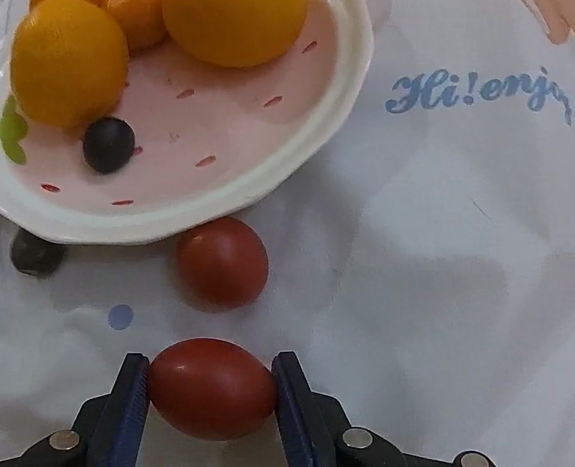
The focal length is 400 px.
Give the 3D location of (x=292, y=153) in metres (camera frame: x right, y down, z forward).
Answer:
(0.002, -0.027, 0.135)

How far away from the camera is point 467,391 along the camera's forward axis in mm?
111

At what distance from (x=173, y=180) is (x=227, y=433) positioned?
0.328ft

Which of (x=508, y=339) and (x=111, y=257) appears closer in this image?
(x=508, y=339)

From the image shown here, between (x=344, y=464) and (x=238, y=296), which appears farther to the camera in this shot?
(x=238, y=296)

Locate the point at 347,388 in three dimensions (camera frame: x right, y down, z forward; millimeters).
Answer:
(20, 48, 121)

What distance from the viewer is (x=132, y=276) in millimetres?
145

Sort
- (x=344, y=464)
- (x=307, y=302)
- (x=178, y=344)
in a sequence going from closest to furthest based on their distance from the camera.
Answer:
(x=344, y=464)
(x=178, y=344)
(x=307, y=302)

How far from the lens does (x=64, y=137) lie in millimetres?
169

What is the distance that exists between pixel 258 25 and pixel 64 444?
15.3 cm

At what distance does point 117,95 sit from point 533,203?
0.17 metres

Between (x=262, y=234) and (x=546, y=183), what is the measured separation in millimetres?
110

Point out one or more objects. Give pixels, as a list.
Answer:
- printed text [565,108]

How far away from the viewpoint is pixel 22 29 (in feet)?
0.42

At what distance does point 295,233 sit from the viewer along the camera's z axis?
0.14 meters

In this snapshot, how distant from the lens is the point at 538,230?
122 mm

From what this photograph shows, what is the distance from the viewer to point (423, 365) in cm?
11.6

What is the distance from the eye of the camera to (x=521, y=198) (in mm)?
127
